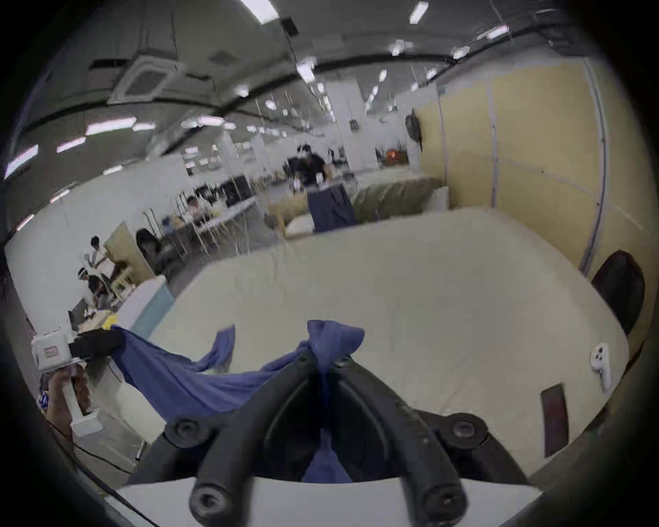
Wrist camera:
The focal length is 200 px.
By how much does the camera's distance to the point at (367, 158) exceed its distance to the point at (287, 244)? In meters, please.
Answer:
4.63 m
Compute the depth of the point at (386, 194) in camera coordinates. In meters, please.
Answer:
1.89 m
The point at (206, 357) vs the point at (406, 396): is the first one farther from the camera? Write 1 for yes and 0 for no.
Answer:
1
